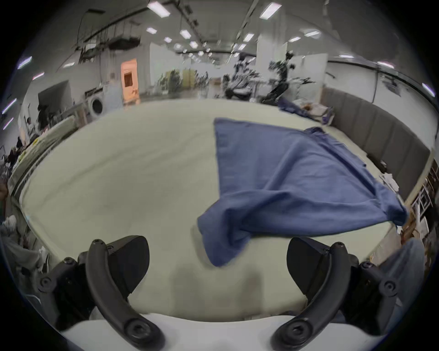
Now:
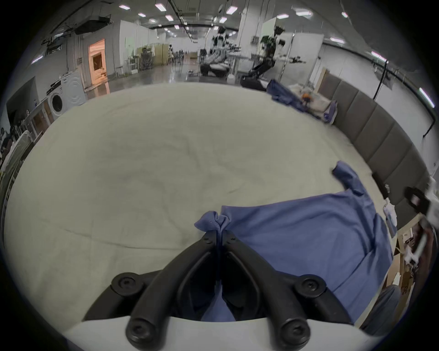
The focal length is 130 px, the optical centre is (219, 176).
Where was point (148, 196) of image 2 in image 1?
[216, 121]
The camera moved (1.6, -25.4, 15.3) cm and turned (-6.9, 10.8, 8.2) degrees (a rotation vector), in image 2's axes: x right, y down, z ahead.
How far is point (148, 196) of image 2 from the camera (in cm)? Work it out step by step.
Same point in image 1: (216, 121)
Lens distortion: too large to triangulate
Depth ≈ 21.1 cm
